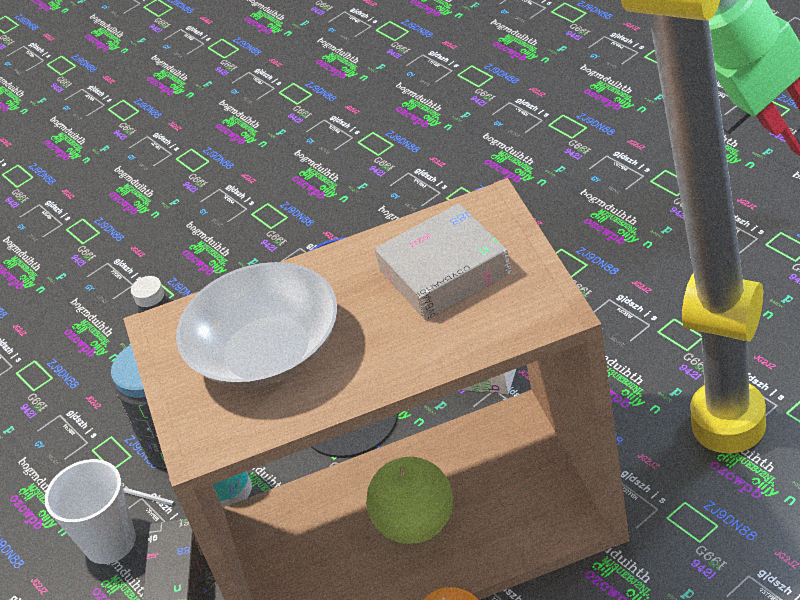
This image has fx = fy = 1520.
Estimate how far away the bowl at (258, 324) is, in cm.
119.6
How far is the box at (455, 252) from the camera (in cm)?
123.9
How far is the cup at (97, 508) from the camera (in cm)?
144.7
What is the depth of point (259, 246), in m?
1.75
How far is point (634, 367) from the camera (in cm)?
151.4
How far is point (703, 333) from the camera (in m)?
1.34
